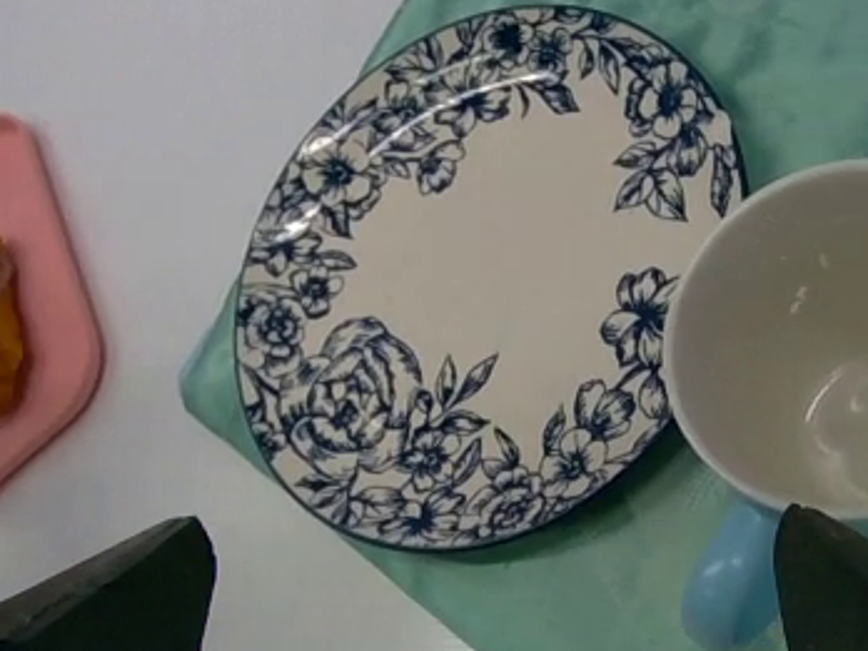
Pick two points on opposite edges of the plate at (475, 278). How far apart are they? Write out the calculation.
Physical size ≈ 21.2 cm
Edge pixels: (391, 545), (564, 6)
Apparent size = √((564 - 391)² + (545 - 6)²) = 566 px
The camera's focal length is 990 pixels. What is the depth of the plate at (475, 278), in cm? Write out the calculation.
Depth = focal length · physical size / apparent size = 990 · 21.2 / 566 = 37.1 cm
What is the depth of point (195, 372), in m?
0.427
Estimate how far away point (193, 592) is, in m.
0.142
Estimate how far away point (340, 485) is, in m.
0.370
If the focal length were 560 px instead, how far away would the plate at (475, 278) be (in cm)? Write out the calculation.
Depth = focal length · physical size / apparent size = 560 · 21.2 / 566 = 21.0 cm
